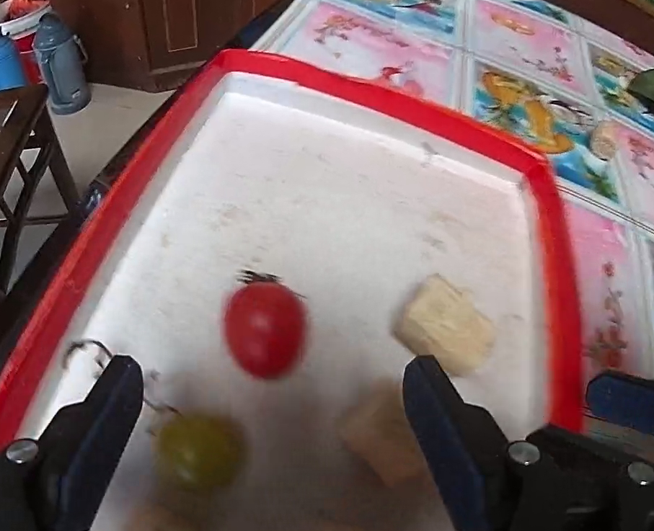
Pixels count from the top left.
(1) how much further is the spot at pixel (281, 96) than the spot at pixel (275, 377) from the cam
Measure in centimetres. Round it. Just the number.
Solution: 8
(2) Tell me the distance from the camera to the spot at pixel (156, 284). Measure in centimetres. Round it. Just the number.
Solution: 17
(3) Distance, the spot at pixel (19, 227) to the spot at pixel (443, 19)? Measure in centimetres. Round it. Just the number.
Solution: 68
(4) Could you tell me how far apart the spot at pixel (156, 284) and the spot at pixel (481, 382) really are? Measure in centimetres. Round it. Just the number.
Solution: 14
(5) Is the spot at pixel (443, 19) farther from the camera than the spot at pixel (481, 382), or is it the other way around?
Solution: spot at pixel (443, 19)
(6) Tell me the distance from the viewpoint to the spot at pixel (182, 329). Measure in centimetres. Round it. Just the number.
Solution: 16
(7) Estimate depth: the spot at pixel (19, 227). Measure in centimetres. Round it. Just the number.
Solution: 59
